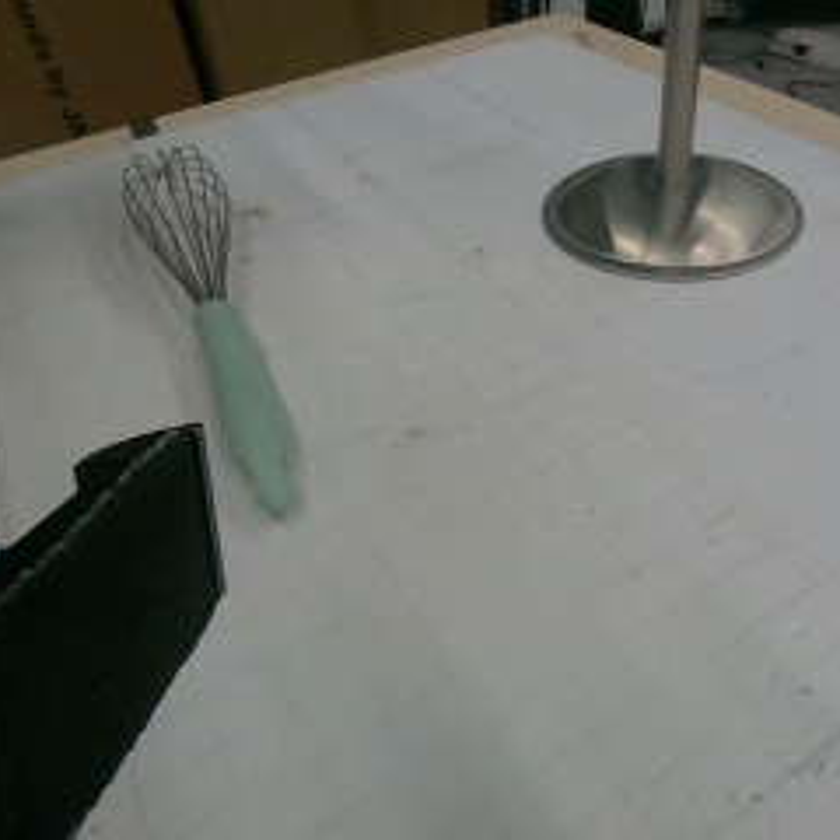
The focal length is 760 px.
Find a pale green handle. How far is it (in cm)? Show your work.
Pixel: (253, 411)
Opposite edges: (219, 416), (279, 399)
Apparent size = √((279 − 219)² + (416 − 399)²) = 62 px
Real size ≈ 2.5 cm
Distance from the camera = focal length × real size ÷ apparent size = 760 × 2.5 ÷ 62 = 30.6 cm
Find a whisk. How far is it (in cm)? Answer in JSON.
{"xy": [173, 194], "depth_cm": 50.1}
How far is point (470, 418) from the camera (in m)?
0.325
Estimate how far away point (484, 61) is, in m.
0.652
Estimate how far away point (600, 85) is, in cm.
59.3
